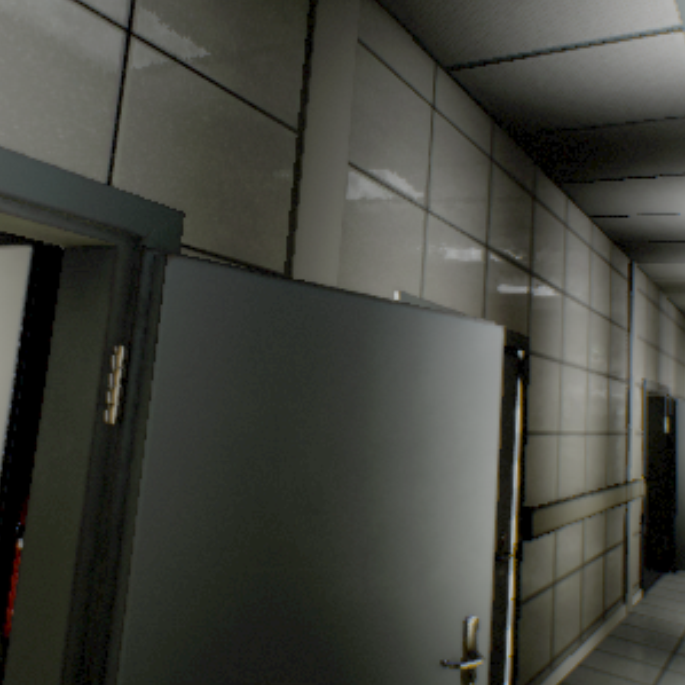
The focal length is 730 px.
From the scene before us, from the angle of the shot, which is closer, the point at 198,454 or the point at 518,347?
the point at 198,454

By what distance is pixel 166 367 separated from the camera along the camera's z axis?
173 centimetres

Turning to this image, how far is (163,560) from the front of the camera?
175 cm

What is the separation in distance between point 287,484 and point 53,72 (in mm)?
1205

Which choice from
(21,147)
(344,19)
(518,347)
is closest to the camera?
(21,147)

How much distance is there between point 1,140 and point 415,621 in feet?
6.08

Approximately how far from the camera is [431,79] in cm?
335

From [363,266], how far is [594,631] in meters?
4.73

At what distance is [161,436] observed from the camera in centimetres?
173

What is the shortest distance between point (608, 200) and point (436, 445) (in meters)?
3.69

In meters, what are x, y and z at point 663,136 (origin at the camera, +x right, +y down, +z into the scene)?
(1.70, -1.14, 4.17)

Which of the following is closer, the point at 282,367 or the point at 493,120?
the point at 282,367

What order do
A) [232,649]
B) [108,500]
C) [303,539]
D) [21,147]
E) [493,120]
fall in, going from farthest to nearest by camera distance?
[493,120], [303,539], [232,649], [108,500], [21,147]

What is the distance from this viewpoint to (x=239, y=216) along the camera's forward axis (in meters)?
2.14

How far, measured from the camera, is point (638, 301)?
8140mm

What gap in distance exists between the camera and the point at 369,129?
2.84 metres

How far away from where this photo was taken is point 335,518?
2156 millimetres

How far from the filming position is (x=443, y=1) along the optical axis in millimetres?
2798

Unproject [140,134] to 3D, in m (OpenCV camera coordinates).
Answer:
(-0.51, -0.53, 1.76)

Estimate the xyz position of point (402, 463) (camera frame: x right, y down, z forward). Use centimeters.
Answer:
(16, 36, 236)

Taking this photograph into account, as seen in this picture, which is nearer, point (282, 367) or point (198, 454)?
point (198, 454)

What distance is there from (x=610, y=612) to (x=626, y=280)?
9.85 feet

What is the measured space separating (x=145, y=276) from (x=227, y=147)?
54 cm
